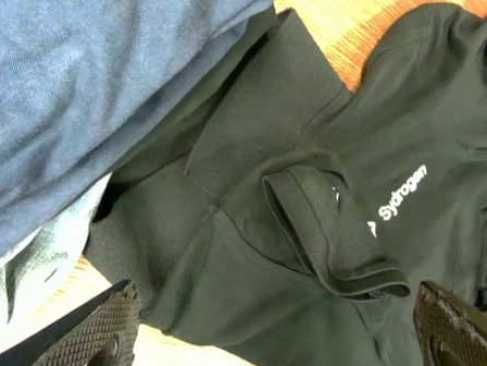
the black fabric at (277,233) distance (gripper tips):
12.8 centimetres
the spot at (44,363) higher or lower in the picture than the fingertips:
lower
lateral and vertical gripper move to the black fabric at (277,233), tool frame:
0.1 centimetres left, 6.1 centimetres down
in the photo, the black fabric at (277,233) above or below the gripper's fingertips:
above
